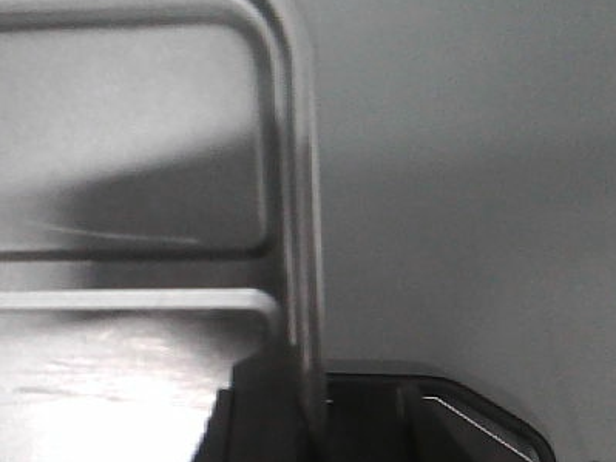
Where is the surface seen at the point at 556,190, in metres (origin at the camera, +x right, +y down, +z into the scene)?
(0.313, -0.051, 0.967)

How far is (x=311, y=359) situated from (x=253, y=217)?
0.027 metres

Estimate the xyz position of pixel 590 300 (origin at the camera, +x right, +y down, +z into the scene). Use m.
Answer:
(0.360, 0.089, 0.980)

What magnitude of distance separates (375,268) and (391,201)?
0.094 meters

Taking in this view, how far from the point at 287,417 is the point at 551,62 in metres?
0.939

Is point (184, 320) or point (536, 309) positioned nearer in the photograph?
point (184, 320)

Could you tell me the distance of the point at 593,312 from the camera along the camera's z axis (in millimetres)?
981

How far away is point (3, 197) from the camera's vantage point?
134mm

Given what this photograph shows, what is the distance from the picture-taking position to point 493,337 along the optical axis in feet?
3.298

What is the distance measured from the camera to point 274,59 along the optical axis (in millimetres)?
119

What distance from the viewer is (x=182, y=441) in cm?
14.4

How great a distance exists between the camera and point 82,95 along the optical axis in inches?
5.05

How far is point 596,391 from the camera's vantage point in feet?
3.237

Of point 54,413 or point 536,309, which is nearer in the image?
point 54,413

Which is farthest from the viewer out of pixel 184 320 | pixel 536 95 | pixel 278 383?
pixel 536 95

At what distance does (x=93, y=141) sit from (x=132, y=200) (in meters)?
0.012

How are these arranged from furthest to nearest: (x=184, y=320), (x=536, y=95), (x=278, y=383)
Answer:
(x=536, y=95), (x=184, y=320), (x=278, y=383)

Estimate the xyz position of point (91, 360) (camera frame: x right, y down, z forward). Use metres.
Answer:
(-0.040, 0.024, 0.143)

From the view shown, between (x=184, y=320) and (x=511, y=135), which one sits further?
(x=511, y=135)

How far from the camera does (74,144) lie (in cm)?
13.1

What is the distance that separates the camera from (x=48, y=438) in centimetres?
14.8

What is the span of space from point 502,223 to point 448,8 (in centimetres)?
28.1

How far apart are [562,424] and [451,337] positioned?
0.178 metres
